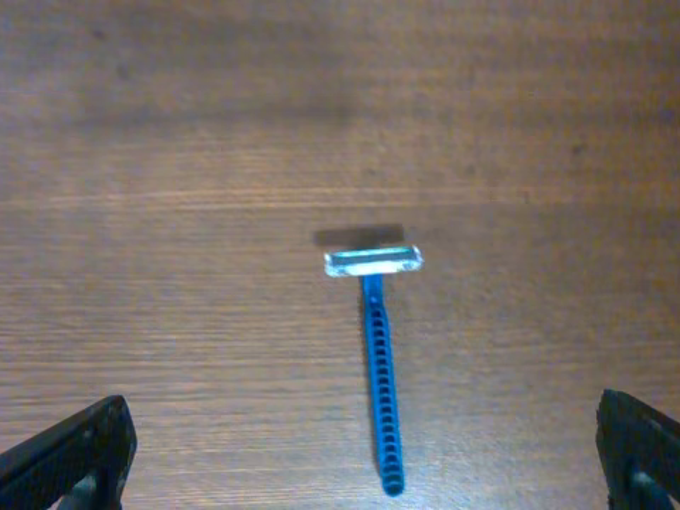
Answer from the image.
depth from camera for the surface at (454, 60)
Answer:
about 24.5 cm
What is the depth value of the surface at (19, 50)?
Answer:
about 23.1 cm
How much distance lies between the surface at (516, 305) and the surface at (404, 259), point to point?
Answer:
about 6.8 cm
Depth of the surface at (26, 350) from the viewer?
Answer:
about 21.7 cm
Tell me the distance from the viewpoint to the surface at (210, 75).
Answer:
about 23.6 cm
Camera distance of the surface at (207, 241)?
Answer:
about 22.7 cm
